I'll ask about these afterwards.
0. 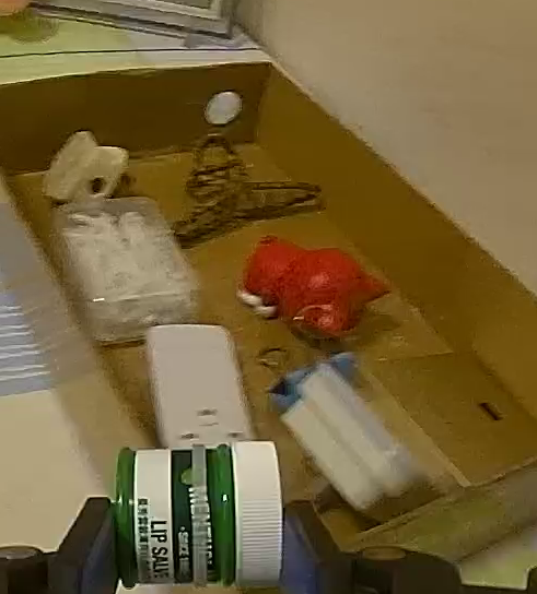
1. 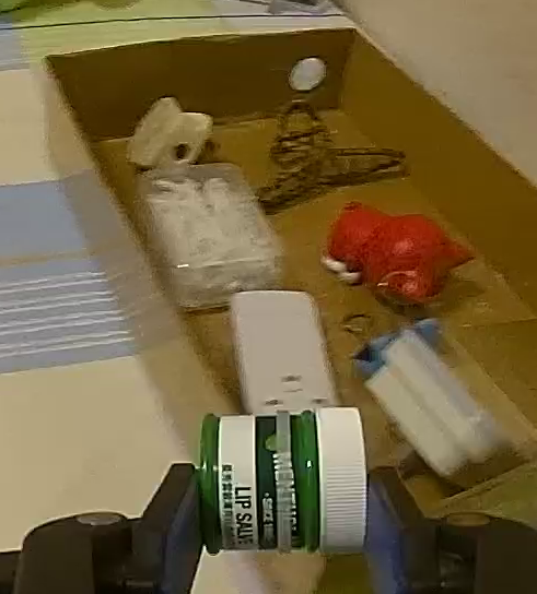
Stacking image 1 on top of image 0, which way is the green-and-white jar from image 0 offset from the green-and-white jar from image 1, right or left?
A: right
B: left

B: left

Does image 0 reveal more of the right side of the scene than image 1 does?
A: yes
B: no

A: yes

